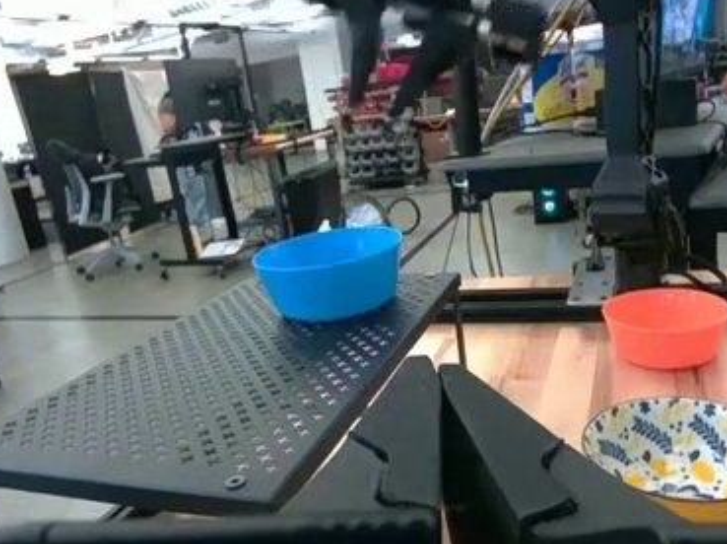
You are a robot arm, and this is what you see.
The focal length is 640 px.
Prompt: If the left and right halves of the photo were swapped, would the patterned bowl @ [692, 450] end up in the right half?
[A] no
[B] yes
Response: A

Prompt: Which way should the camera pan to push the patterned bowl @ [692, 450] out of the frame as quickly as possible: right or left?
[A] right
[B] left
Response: B

